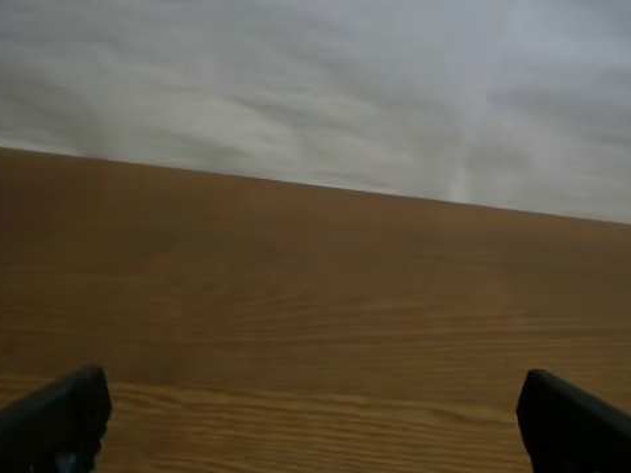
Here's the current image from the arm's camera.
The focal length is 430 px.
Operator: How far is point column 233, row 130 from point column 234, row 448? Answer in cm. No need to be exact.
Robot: 44 centimetres.
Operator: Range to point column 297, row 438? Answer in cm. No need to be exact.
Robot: 28 centimetres.
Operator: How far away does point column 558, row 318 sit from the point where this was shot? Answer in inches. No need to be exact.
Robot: 17 inches.
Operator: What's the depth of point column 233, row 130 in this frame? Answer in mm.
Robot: 599 millimetres.
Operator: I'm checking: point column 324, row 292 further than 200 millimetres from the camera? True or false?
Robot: True.
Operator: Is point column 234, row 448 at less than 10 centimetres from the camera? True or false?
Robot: False.
